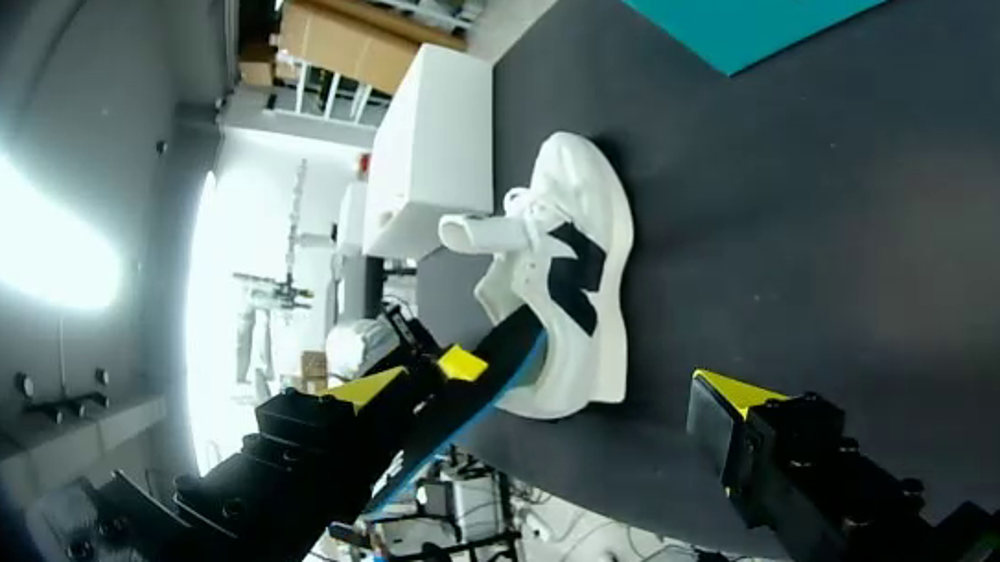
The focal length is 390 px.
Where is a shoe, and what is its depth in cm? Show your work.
Location: (560, 245)
Edge pixels: (523, 188), (598, 400)
Span in the image = √((598 - 523)² + (400 - 188)²) = 225 px
Physical span ≈ 21.0 cm
Distance from the camera = focal length · physical span / span in the image = 390 · 21.0 / 225 = 36.4 cm
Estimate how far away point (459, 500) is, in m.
1.61
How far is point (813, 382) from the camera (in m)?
0.21
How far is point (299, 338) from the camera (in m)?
3.62
